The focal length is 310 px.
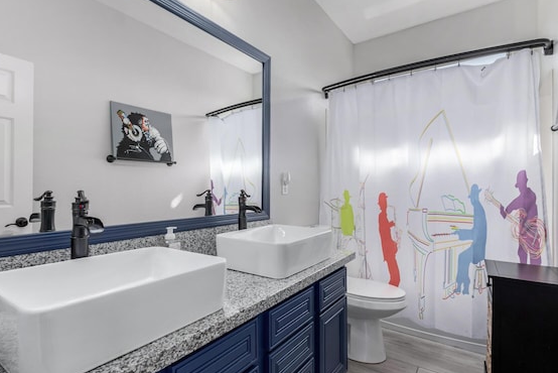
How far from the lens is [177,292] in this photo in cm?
76

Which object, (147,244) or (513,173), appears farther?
(513,173)

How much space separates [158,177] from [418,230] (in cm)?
191

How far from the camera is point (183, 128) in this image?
1.42 meters

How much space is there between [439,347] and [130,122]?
257 centimetres

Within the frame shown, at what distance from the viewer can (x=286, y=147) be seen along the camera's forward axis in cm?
219

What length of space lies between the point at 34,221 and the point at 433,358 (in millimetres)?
2484

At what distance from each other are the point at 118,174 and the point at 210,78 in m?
0.71

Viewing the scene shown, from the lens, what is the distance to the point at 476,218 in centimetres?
213

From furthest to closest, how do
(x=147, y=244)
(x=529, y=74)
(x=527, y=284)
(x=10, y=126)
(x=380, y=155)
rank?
(x=380, y=155), (x=529, y=74), (x=527, y=284), (x=147, y=244), (x=10, y=126)

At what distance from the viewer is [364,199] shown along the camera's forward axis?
254cm

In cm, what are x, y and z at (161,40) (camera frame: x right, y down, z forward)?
(-52, -64, 133)

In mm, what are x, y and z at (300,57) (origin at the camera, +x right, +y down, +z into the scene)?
(160, -971, 2334)

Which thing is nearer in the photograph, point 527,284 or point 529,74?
point 527,284

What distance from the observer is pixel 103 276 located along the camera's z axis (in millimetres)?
965

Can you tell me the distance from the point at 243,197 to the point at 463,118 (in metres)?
1.65

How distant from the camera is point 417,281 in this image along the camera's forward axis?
2.35m

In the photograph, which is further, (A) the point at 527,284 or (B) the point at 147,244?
(A) the point at 527,284

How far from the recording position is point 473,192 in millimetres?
2142

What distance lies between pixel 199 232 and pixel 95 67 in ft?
2.65

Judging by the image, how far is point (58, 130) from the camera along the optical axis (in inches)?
39.3

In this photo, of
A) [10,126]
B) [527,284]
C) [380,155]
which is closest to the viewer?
[10,126]

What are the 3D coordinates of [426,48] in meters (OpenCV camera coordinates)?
(1.33, -1.24, 2.83)
